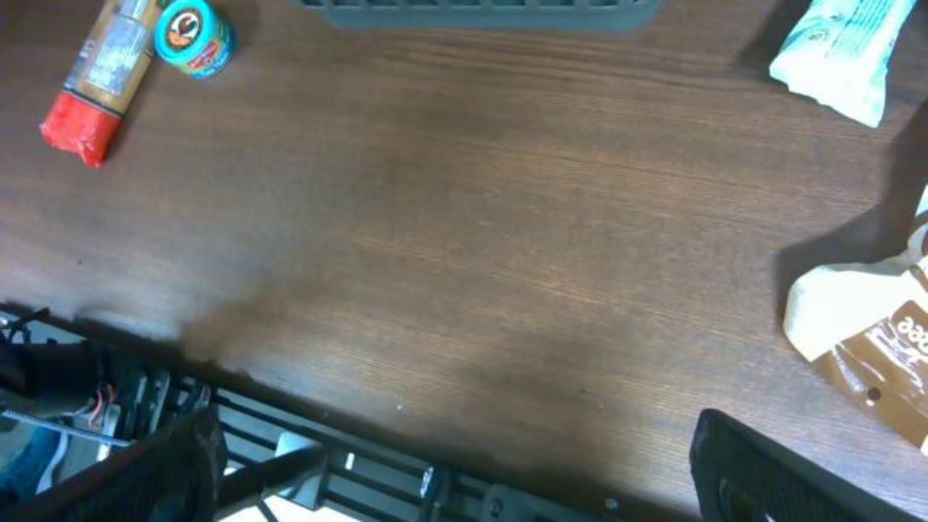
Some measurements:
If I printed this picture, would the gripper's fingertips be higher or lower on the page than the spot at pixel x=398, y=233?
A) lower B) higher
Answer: A
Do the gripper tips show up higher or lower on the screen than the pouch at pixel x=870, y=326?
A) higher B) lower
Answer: B
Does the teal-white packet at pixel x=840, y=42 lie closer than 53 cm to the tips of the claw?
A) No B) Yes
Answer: B
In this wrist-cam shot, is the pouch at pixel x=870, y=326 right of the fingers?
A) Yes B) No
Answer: A
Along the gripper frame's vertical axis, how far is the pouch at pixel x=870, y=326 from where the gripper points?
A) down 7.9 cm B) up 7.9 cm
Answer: A
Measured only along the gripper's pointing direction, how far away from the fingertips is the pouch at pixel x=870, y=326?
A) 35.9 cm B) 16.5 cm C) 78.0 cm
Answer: B
